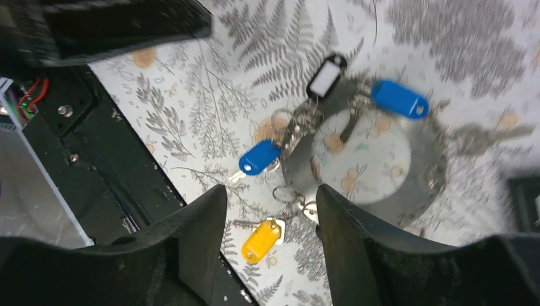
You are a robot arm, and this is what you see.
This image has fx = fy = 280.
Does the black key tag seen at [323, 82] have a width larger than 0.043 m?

no

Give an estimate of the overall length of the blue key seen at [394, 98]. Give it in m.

0.049

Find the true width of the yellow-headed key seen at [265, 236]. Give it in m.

0.022

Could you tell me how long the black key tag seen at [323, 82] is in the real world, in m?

0.048

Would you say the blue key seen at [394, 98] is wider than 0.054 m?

no

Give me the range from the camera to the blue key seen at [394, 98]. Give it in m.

0.230

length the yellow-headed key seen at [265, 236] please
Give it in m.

0.049

